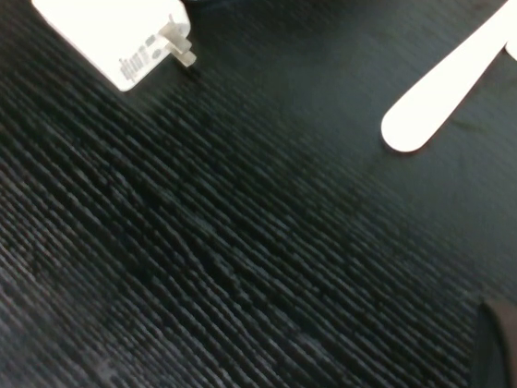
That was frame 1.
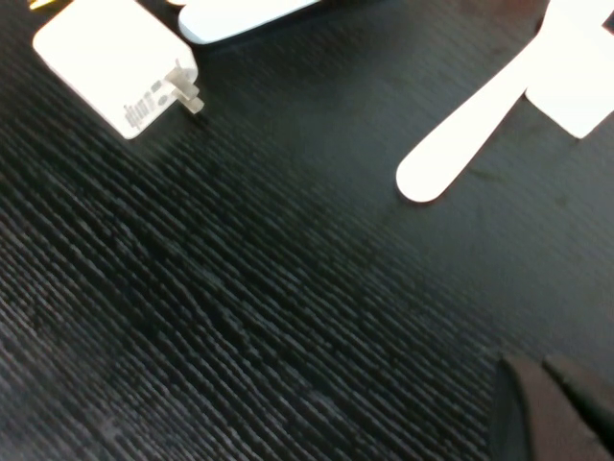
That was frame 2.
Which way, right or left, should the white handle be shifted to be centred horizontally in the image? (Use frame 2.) left
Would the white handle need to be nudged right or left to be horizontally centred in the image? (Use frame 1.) left
